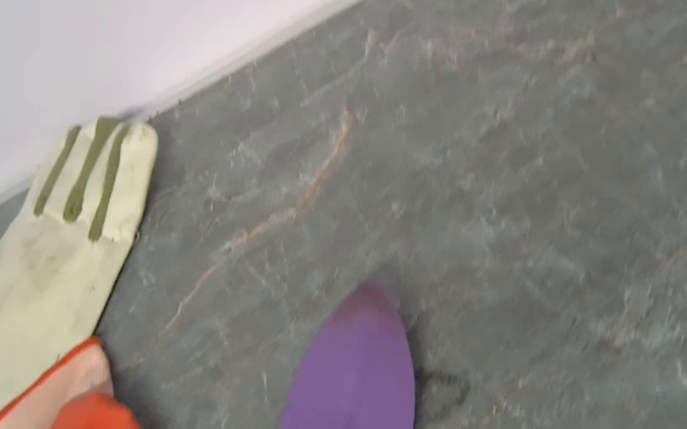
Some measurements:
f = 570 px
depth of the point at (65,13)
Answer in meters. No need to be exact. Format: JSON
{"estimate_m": 0.45}
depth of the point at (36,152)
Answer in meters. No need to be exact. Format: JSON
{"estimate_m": 0.53}
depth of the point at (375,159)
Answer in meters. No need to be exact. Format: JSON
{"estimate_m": 0.37}
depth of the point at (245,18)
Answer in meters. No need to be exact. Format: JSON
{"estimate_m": 0.49}
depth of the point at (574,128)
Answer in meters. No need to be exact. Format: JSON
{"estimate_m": 0.32}
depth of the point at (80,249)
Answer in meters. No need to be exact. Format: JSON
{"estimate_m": 0.42}
